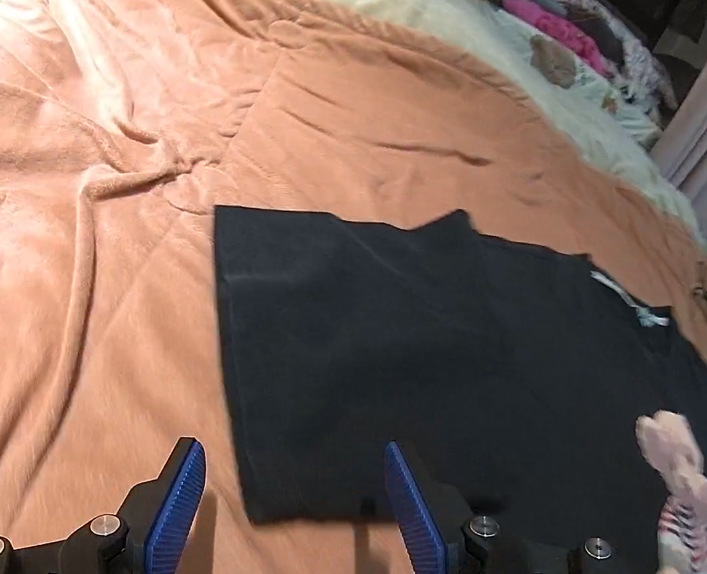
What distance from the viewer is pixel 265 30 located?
457 mm

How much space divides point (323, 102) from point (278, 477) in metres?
0.385

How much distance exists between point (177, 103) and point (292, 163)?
4.91 inches

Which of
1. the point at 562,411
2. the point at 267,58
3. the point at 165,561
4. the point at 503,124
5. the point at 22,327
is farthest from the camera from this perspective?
the point at 503,124

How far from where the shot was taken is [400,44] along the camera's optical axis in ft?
1.640

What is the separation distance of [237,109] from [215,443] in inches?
12.10

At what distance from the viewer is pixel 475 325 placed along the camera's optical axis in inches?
9.87

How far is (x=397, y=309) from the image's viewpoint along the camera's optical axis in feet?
0.738

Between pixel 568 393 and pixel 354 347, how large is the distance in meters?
0.166

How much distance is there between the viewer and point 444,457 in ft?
0.592

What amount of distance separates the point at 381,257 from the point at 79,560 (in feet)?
0.749

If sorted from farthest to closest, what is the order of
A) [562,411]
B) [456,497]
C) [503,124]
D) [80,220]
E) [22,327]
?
1. [503,124]
2. [562,411]
3. [80,220]
4. [22,327]
5. [456,497]

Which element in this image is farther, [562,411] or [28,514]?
[562,411]

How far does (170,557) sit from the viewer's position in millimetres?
70

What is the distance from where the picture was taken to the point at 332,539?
0.457 ft

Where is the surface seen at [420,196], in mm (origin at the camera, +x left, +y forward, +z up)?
(-58, 343, 78)

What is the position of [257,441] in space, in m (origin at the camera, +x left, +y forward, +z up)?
(0.038, 0.153, -0.062)

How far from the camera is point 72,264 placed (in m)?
0.173

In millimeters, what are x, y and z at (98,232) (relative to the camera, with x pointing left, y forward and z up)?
(141, 196, 35)

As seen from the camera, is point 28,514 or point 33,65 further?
point 33,65

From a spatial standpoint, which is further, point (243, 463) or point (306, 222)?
point (306, 222)

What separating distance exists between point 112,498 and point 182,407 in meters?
0.049

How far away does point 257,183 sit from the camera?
0.276 metres
